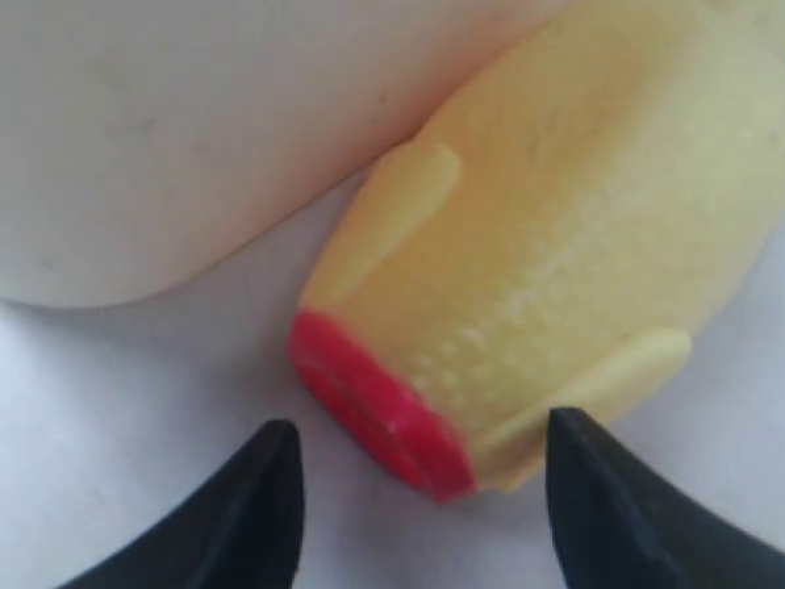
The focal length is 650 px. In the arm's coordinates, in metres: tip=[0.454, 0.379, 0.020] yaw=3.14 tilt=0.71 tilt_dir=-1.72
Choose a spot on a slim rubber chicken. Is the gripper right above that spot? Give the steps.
Slim rubber chicken: at (533, 259)
Going straight down, the gripper lands at: (427, 470)
Gap right in the picture ≈ 0.017 m
Gap up in the picture ≈ 0.037 m
Picture right, in the arm's axes = (cos(yaw), sin(yaw)) = (cos(3.14), sin(3.14)) = (-1.000, 0.002)
Picture up, in the arm's axes = (-sin(yaw), cos(yaw)) = (-0.002, -1.000)
Move = gap right × picture right + gap up × picture up = 0.017 × (-1.000, 0.002) + 0.037 × (-0.002, -1.000) = (-0.017, -0.037) m
Goal = tip + move = (0.454, 0.379) + (-0.017, -0.037) = (0.437, 0.342) m
Length of the move = √((-0.017)² + (-0.037)²) = 0.041 m
Lined up (within 0.02 m)? 0.041 ≥ 0.02, so no
